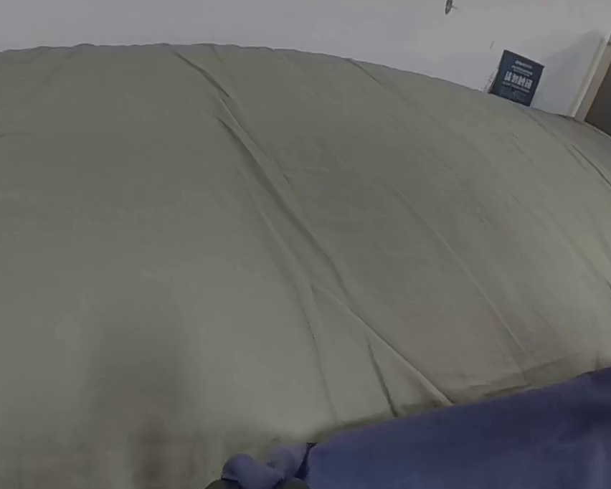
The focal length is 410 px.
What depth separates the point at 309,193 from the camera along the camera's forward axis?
34.5cm

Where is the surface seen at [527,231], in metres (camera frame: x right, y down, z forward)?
(0.235, -0.020, 0.396)

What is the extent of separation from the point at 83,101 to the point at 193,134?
0.165 metres

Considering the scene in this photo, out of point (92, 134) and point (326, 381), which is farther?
point (92, 134)

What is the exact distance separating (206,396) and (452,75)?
1100mm

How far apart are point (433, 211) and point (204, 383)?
0.267 m

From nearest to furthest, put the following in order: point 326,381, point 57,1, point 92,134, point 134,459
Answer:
point 134,459, point 326,381, point 92,134, point 57,1

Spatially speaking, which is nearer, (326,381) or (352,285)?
(326,381)

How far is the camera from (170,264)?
0.246 m

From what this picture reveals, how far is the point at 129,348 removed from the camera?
194mm

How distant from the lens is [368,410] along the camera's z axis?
200 millimetres

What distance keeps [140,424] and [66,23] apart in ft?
2.915

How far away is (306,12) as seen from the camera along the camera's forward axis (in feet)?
2.756

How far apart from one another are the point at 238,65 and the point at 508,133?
0.483 m

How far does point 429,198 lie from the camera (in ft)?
1.276

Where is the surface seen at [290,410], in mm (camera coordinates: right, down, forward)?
(-7, 82, 190)

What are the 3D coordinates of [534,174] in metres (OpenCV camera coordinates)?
(0.336, -0.111, 0.543)

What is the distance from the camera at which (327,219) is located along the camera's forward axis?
0.320m

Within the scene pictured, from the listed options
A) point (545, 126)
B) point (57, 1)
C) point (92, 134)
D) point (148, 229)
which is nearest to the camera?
point (148, 229)

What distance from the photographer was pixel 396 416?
201 mm

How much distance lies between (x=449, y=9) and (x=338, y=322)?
99.1 cm

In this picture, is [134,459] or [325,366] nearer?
[134,459]

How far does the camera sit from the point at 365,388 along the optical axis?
20.9 centimetres
